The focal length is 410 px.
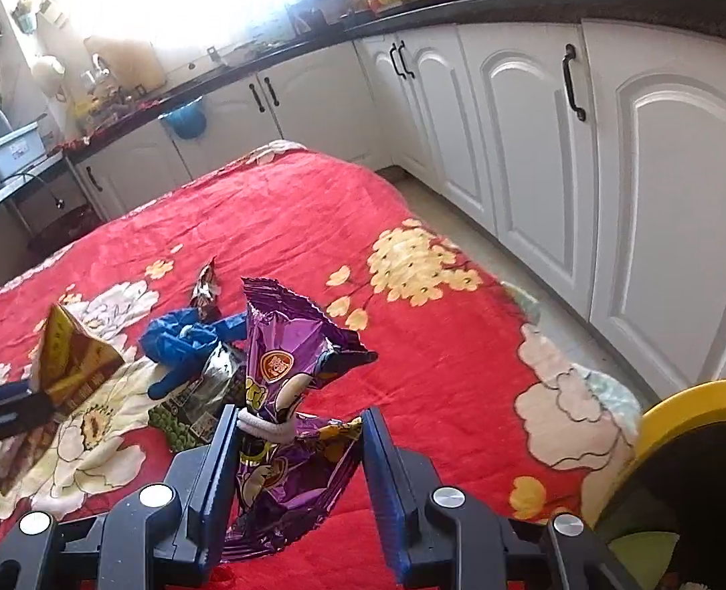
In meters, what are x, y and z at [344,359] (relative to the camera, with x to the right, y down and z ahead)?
(-0.005, 0.017, 0.107)

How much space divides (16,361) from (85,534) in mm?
439

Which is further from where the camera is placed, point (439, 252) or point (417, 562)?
point (439, 252)

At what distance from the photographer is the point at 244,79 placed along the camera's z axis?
1421 millimetres

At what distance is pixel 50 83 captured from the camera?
1.365 metres

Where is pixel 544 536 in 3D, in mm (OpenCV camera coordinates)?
(39, 48, 68)

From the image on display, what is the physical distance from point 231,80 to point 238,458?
1653 mm

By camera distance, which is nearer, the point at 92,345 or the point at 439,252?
the point at 92,345

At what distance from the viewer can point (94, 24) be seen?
4.770 feet

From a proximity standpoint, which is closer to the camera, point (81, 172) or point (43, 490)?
point (43, 490)

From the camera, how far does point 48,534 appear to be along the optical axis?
5.1cm

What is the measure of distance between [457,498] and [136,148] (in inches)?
68.80

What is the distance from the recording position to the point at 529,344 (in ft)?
0.668

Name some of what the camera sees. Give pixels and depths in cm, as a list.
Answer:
- small silver wrapper (207, 283): 32.5 cm
- dark pea packet (199, 401): 20.3 cm
- purple snack bag (289, 407): 10.1 cm
- blue glove (189, 340): 24.0 cm
- red flowered tablecloth (306, 233): 36.3 cm

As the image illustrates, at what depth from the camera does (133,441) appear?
0.705ft

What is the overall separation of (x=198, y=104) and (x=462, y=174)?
1004mm

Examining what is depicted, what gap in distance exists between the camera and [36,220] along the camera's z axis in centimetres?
138.6

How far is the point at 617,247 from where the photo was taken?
0.621 metres
